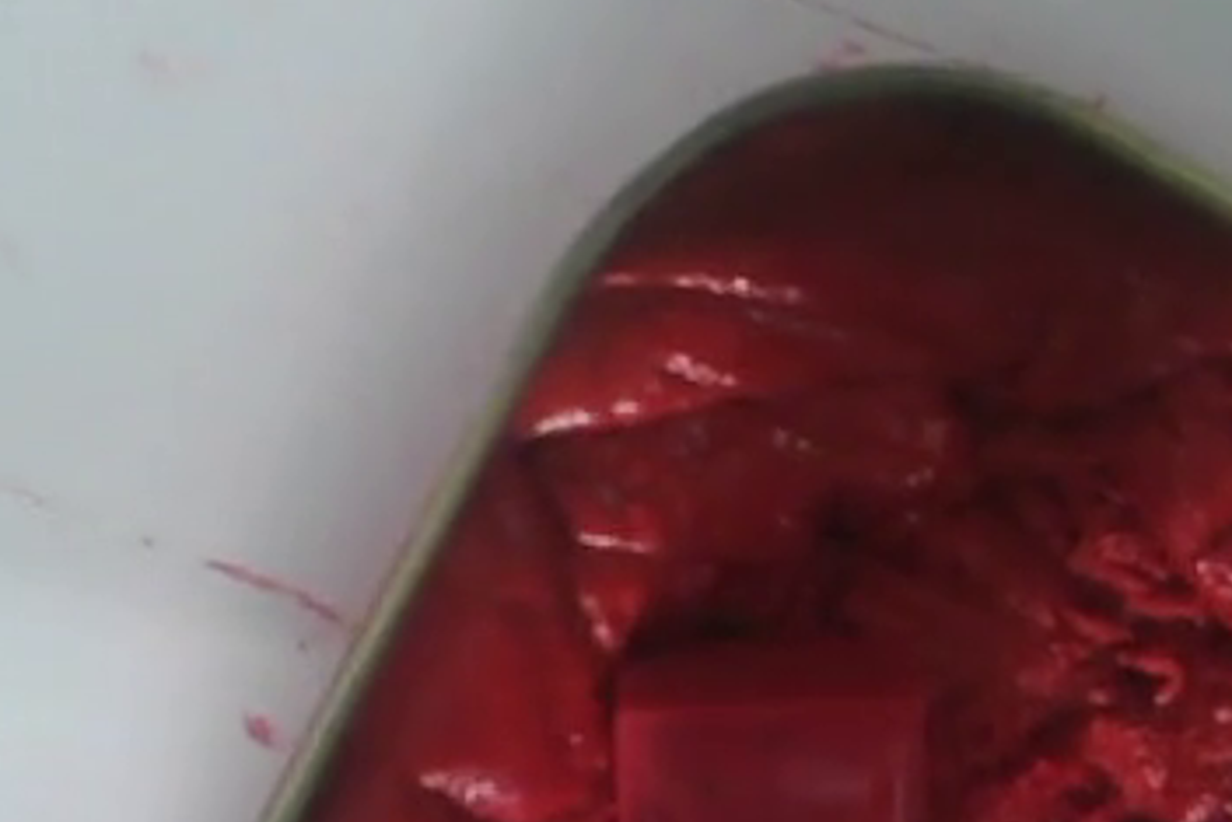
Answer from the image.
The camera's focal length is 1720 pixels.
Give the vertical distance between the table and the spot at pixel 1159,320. Measured up from the table, the spot at pixel 1159,320 is at 0.000 metres.
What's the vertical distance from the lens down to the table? The lens's height over the table is 0.120 metres.
